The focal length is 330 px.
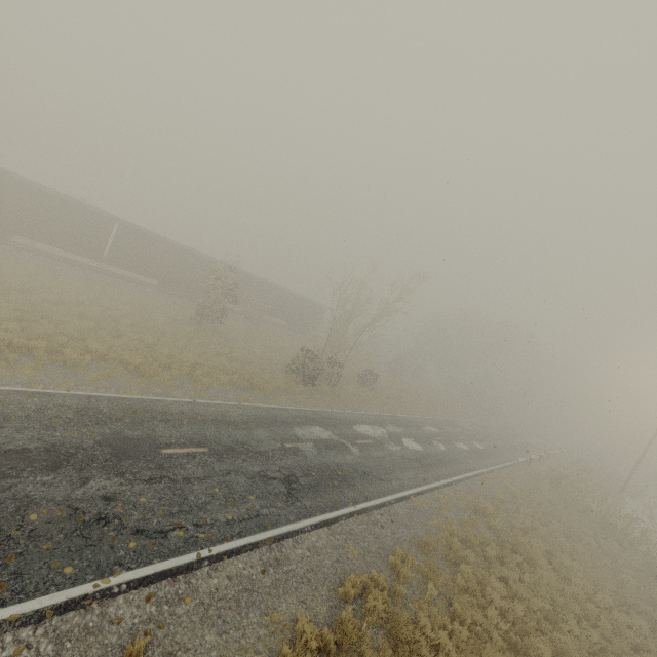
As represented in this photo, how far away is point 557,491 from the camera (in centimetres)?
2541

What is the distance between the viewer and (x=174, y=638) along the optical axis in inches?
231

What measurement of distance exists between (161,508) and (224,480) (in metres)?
2.15

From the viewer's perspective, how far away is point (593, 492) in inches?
1005

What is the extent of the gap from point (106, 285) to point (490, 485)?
104 feet

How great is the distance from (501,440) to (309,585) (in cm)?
3419

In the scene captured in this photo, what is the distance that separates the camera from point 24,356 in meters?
12.2

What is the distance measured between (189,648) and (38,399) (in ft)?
27.4

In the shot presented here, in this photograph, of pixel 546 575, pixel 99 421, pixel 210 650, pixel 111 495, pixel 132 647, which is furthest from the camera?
pixel 546 575

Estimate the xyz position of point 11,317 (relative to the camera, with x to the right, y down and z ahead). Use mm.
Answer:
(-13843, -471, 14359)

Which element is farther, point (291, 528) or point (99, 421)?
point (99, 421)

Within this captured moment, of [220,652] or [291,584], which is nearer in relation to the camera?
[220,652]

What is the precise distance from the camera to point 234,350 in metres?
24.3

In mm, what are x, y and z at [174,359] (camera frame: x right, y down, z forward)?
(-8495, 1722, 18062)

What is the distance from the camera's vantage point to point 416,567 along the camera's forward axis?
1027 cm

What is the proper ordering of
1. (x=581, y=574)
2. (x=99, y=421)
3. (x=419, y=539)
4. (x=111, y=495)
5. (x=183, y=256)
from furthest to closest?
(x=183, y=256) > (x=581, y=574) > (x=419, y=539) > (x=99, y=421) > (x=111, y=495)

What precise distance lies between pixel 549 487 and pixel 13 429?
3232 cm

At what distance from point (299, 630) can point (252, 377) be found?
1462 centimetres

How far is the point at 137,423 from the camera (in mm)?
10867

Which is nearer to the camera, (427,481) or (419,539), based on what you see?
(419,539)
